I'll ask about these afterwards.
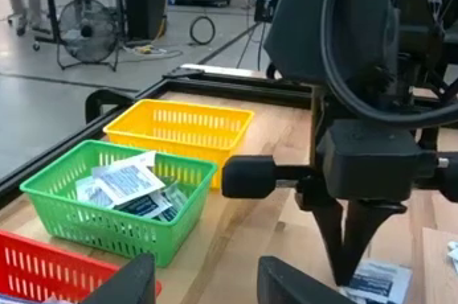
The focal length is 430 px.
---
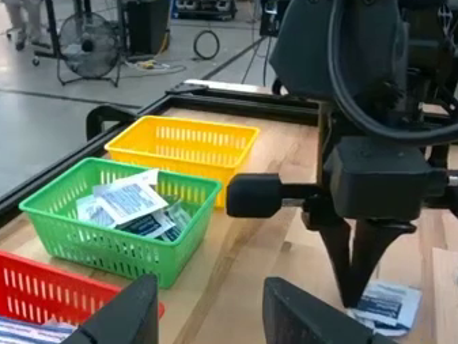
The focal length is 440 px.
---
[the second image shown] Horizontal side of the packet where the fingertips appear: left
